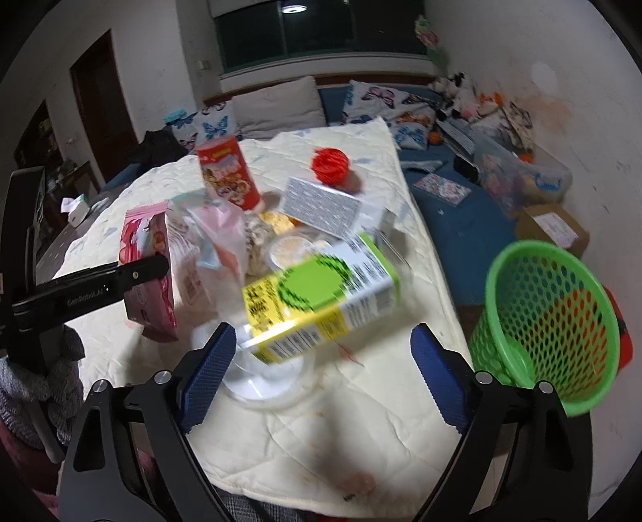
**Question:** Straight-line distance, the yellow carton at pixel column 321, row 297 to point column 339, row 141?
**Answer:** 46.6 centimeters.

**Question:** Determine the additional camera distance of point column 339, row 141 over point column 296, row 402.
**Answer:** 35.6 centimeters.

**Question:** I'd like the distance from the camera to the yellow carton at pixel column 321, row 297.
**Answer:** 15.3 centimeters.

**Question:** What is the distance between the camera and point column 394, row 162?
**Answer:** 41.6 centimeters.

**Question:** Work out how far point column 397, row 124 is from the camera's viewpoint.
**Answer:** 129.3 centimeters.

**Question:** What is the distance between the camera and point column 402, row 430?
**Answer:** 13.5 centimeters.

